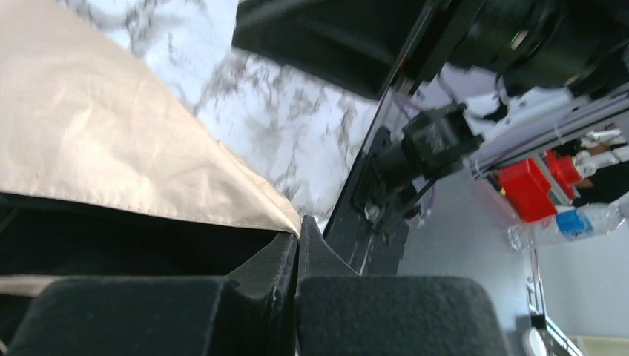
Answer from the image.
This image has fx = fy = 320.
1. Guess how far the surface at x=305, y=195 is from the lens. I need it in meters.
The camera is 0.389 meters from the surface at x=305, y=195.
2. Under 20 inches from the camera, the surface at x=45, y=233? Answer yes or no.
yes
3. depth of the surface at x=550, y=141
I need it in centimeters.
Depth: 67.0 centimeters.
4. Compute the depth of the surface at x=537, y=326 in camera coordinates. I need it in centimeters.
Roughly 62.7 centimeters.
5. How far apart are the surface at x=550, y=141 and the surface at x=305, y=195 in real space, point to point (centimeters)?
58.7 centimeters
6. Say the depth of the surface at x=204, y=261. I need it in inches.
About 10.5 inches.
